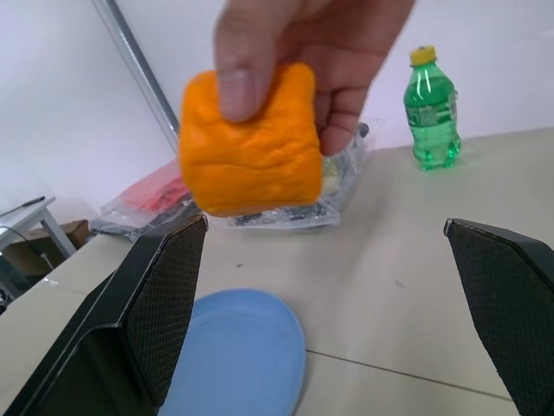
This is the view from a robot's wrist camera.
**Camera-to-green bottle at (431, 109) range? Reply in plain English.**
The green bottle at (431, 109) sits 46.7 cm from the camera.

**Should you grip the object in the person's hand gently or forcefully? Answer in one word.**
Gently

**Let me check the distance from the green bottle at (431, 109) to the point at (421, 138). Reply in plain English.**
The distance of the green bottle at (431, 109) from the point at (421, 138) is about 4.2 cm.

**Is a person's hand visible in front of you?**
Yes, it is.

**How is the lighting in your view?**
The scene is brightly and fairly evenly lit.

